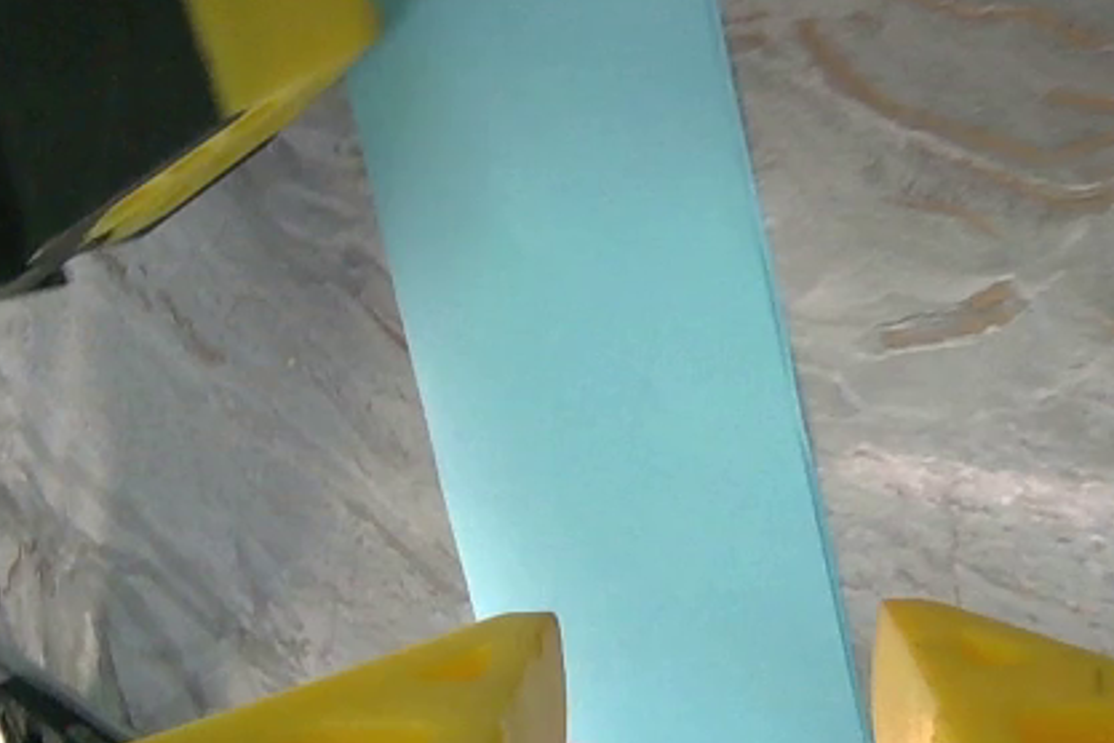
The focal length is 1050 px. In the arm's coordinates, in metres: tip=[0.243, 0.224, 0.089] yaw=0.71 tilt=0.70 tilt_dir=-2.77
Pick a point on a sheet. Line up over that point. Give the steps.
Sheet: at (583, 233)
Going straight down, the gripper lands at: (1038, 408)
Offset right in the picture: about -0.088 m
Offset up in the picture: about 0.016 m
Picture right, in the arm's axes = (cos(yaw), sin(yaw)) = (cos(0.71), sin(0.71)) = (0.758, 0.652)
Picture up, in the arm's axes = (-sin(yaw), cos(yaw)) = (-0.652, 0.758)
Move = offset right * picture right + offset up * picture up = -0.088 * (0.758, 0.652) + 0.016 * (-0.652, 0.758) = (-0.077, -0.045) m
Target = tip + move = (0.243, 0.224) + (-0.077, -0.045) = (0.166, 0.179) m
Distance to move = sqrt((-0.077)^2 + (-0.045)^2) = 0.089 m
Already lined up (within 0.02 m)? 0.089 >= 0.02, so no
